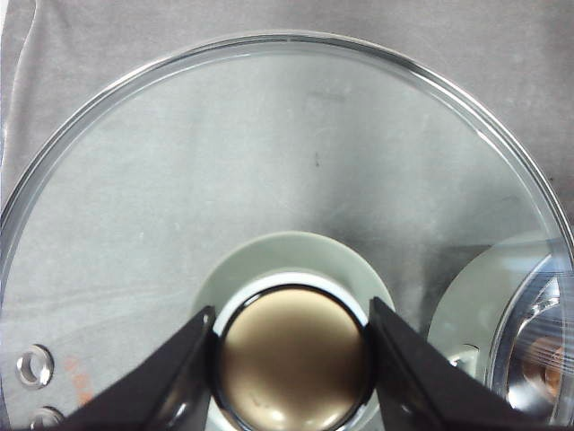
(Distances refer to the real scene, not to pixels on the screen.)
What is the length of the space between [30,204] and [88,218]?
0.900 ft

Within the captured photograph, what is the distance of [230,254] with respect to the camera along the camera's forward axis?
0.118m

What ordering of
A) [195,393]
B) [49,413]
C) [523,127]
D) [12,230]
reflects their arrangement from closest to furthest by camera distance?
[195,393] → [12,230] → [49,413] → [523,127]

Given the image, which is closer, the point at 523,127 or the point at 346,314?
the point at 346,314

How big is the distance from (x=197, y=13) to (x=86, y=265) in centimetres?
29.6

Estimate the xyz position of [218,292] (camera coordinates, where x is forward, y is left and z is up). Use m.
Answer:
(0.108, 0.021, -0.021)

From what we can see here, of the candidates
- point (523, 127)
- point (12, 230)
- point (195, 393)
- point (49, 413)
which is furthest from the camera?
point (523, 127)

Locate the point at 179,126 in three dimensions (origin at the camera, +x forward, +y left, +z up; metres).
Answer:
(0.429, 0.125, 0.093)

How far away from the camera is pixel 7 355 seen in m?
0.383

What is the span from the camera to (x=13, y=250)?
16.7 cm

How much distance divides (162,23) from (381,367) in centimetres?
47.3

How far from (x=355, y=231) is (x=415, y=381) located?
1.114 feet

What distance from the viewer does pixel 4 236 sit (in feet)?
0.530

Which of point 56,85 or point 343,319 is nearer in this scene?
point 343,319

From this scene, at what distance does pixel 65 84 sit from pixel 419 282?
1.396 ft

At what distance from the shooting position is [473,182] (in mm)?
409

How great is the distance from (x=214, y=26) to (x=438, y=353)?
0.458 metres

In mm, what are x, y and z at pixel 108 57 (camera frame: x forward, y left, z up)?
(449, 209, 172)

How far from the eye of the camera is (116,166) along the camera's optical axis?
0.422m

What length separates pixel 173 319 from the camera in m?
0.393

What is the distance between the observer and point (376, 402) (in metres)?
0.075

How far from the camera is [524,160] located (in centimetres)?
15.6

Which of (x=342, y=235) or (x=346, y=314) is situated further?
(x=342, y=235)
